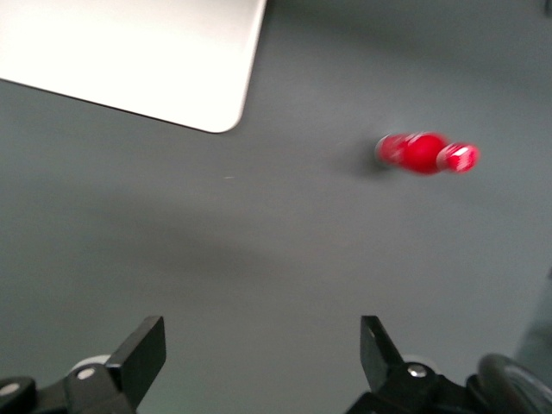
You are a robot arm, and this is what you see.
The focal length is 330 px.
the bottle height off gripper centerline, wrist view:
85mm up
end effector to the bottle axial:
204mm
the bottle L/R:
Right
